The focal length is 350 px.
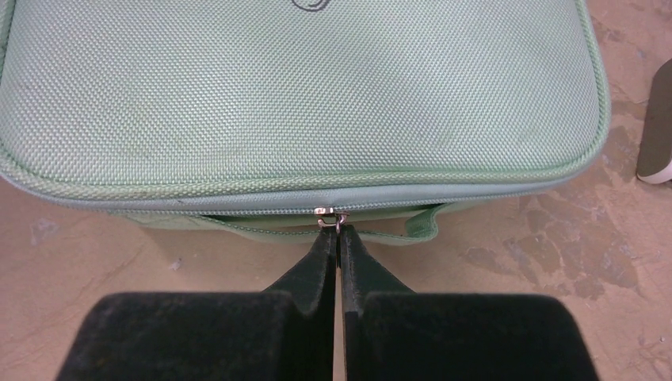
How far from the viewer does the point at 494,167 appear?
13.4 centimetres

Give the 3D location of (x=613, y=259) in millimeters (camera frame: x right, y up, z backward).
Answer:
(181, -42, -227)

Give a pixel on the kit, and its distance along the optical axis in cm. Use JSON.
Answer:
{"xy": [317, 95], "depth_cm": 13.6}

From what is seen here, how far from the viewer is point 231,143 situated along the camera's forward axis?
12.6cm

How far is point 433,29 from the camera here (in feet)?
0.494

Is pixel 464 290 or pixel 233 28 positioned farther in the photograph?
pixel 464 290

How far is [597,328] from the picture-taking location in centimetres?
21.4

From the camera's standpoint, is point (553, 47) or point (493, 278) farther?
point (493, 278)

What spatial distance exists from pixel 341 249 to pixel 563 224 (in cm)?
18.9

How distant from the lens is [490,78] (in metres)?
0.145

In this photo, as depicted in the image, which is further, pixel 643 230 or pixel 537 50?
pixel 643 230

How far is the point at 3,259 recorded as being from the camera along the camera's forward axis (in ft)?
0.668

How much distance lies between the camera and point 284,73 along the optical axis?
13.7cm

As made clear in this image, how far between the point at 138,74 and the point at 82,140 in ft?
0.105

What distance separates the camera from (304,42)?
0.142 meters

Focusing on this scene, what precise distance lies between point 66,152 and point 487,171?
0.504 feet

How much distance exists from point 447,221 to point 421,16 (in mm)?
127

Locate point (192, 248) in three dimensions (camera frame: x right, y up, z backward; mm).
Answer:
(-93, -32, -212)
